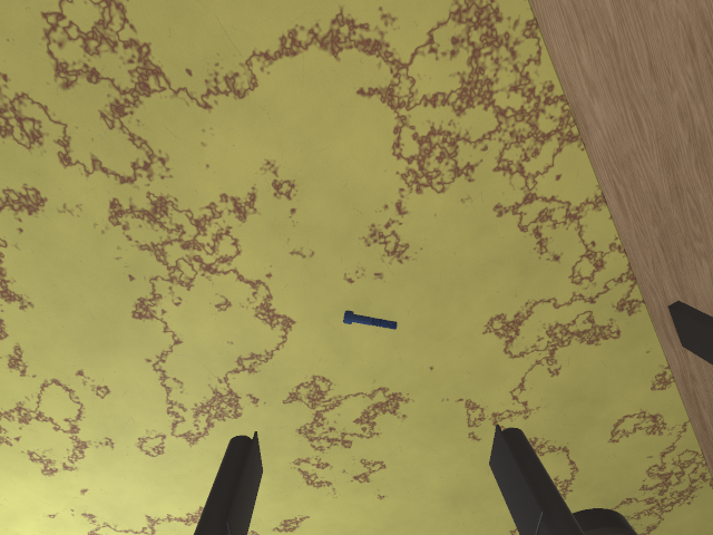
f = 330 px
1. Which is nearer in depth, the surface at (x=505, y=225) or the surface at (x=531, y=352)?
the surface at (x=505, y=225)
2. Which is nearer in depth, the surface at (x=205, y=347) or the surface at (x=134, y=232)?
the surface at (x=134, y=232)
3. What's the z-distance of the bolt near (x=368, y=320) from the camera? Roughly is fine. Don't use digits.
two hundred thirty-two millimetres
